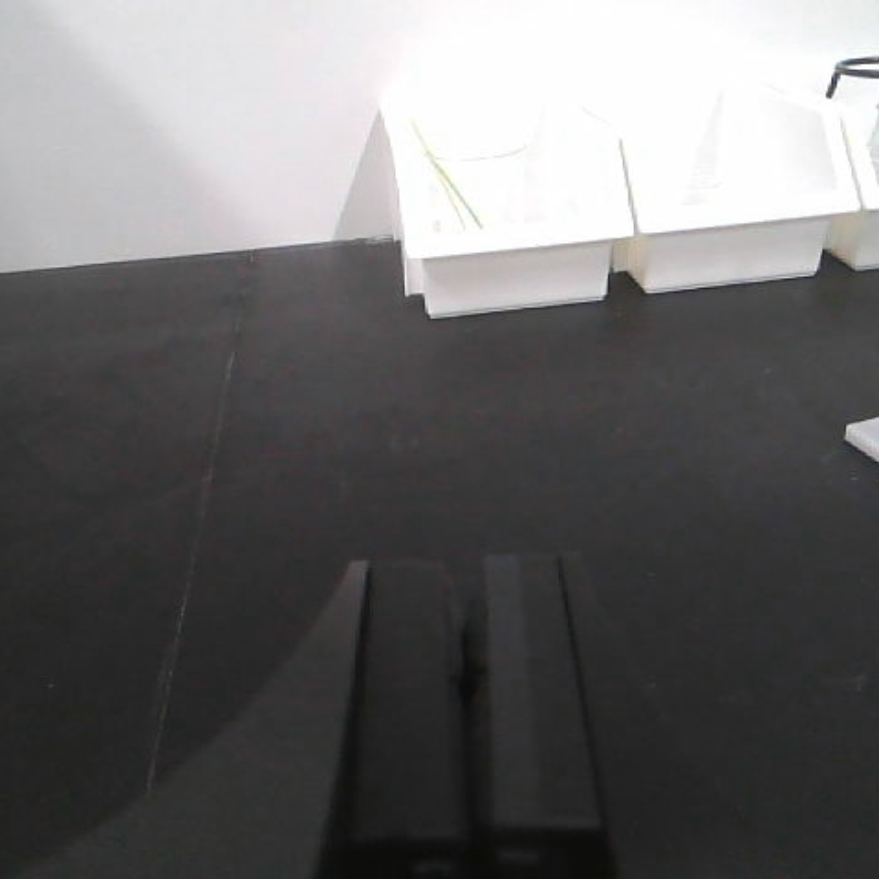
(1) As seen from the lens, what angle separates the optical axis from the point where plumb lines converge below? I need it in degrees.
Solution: 60°
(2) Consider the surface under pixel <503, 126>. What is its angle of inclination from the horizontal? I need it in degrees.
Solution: 79°
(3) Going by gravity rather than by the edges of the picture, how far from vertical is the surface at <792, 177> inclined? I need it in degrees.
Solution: 11°
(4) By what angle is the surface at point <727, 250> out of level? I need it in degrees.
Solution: 77°
